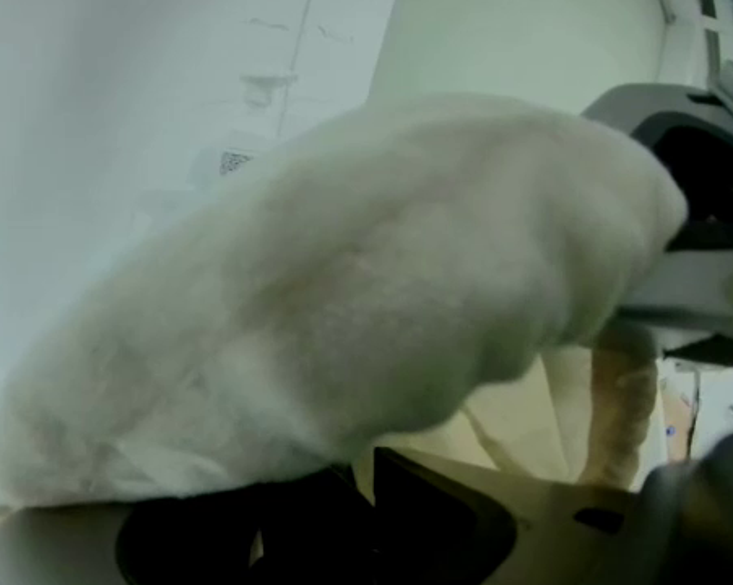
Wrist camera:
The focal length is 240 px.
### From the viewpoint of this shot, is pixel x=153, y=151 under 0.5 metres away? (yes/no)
Yes.

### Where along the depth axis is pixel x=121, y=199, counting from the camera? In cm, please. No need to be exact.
Roughly 20 centimetres.

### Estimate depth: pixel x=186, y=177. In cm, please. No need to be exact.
Roughly 22 centimetres.

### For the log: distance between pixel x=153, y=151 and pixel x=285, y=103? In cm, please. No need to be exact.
Roughly 16 centimetres.

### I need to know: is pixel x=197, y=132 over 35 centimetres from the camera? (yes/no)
No.

